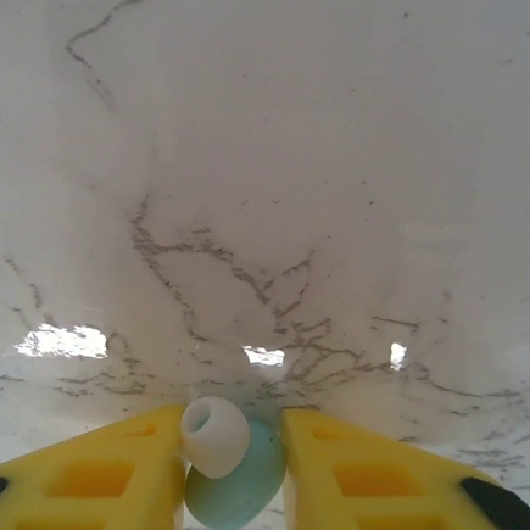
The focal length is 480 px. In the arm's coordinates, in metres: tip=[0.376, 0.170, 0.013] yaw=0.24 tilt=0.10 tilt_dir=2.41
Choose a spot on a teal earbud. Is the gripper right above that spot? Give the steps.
Teal earbud: pixel (235, 474)
Spot straight below the gripper: (239, 422)
Error right in the image ≈ 0.000 m
Error up in the image ≈ 0.000 m
Image right, in the arm's axes = (cos(yaw), sin(yaw)) = (cos(0.24), sin(0.24)) = (0.971, 0.238)
Image up, in the arm's axes = (-sin(yaw), cos(yaw)) = (-0.238, 0.971)
Move = error right × image right + error up × image up = 0.000 × (0.971, 0.238) + 0.000 × (-0.238, 0.971) = (0.000, 0.000) m
New position = tip + move = (0.376, 0.170) + (0.000, 0.000) = (0.376, 0.170) m
Distance to move = √(0.000² + 0.000²) = 0.000 m
Lined up (within 0.02 m)? 0.000 < 0.02, so yes
